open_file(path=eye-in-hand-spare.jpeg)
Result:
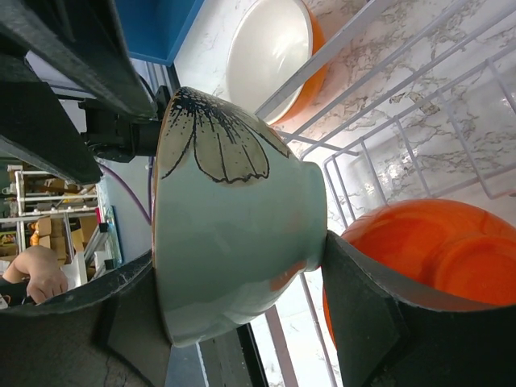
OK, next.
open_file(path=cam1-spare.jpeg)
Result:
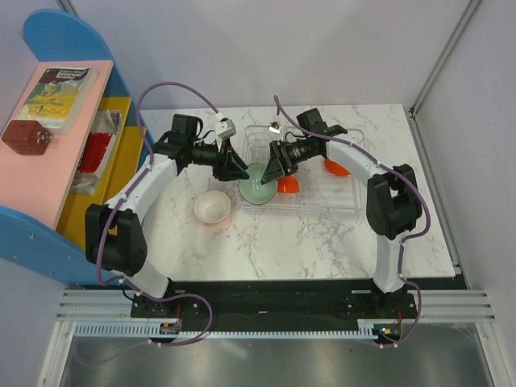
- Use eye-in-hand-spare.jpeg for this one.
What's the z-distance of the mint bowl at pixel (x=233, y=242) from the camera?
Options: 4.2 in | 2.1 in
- 4.2 in
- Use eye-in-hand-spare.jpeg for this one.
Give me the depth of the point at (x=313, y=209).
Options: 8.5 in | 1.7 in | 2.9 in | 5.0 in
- 5.0 in
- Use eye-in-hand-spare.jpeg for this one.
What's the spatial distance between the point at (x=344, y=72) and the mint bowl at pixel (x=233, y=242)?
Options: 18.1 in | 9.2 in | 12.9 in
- 9.2 in
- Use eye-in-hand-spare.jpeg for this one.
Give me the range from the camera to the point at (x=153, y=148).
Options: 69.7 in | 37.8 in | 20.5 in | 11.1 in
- 20.5 in
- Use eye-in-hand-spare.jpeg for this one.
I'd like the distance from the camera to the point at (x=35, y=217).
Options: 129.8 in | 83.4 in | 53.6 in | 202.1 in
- 129.8 in
